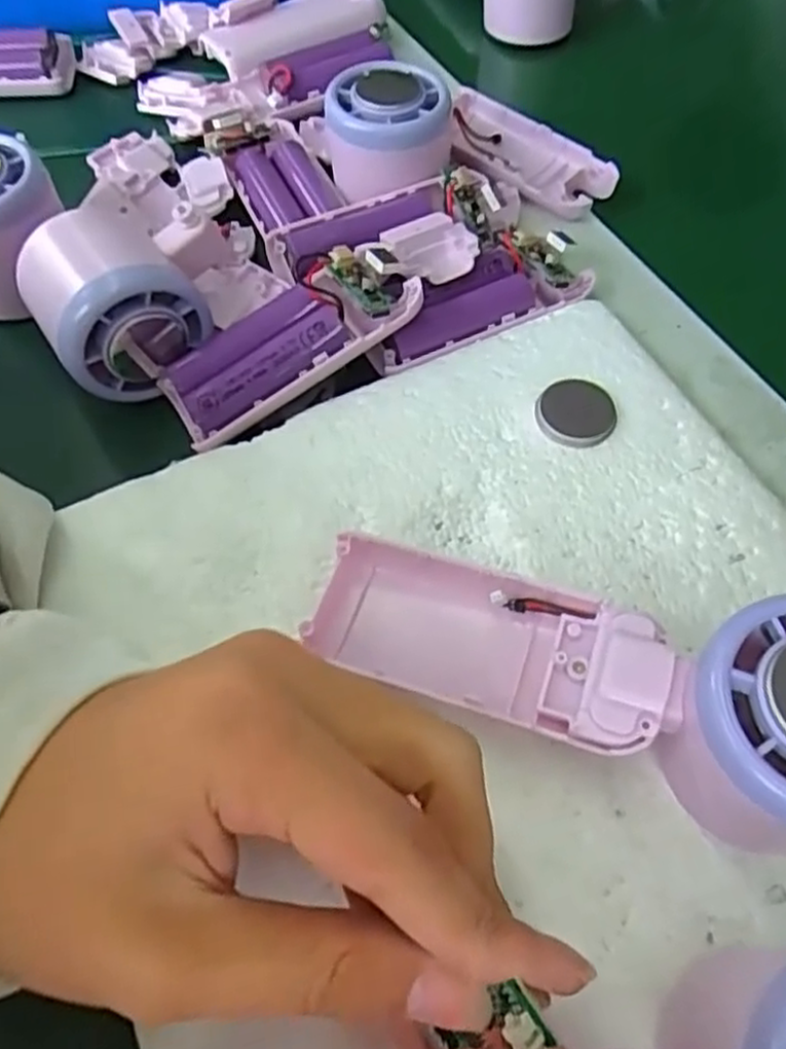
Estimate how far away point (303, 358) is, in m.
0.278
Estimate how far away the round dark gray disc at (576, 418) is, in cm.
28.7
